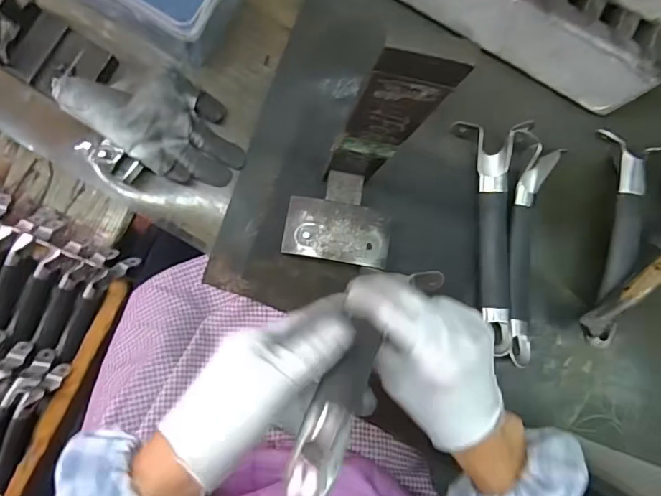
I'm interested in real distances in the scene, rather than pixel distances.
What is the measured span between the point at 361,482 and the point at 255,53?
0.414 meters

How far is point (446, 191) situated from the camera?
49.0cm

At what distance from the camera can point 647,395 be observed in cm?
49.2

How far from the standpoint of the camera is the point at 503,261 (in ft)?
1.541

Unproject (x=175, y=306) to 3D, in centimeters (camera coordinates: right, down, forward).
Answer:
(-17.4, 6.5, 56.2)

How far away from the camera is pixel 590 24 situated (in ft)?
1.397

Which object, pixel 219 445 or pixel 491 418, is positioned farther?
pixel 491 418

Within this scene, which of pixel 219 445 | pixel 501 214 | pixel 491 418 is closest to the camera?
pixel 219 445

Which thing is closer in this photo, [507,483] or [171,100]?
[507,483]

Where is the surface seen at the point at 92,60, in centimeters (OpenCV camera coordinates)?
(-21.2, -16.7, 44.5)

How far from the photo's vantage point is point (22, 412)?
2.077ft

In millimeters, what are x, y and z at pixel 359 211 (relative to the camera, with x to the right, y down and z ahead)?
(25, -32, 425)

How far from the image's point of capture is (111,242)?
2.774 feet

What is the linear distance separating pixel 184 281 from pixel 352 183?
0.263 meters

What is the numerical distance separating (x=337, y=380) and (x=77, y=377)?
49.5 cm

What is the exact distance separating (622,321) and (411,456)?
9.89 inches

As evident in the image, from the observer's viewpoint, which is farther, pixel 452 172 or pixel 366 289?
pixel 452 172

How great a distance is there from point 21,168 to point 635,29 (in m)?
0.885

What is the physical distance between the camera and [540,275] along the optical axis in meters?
0.492

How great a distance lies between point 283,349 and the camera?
297mm

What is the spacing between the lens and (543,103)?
50.2 cm

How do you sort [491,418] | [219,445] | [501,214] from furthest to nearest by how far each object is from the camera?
1. [501,214]
2. [491,418]
3. [219,445]

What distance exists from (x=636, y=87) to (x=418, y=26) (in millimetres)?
212
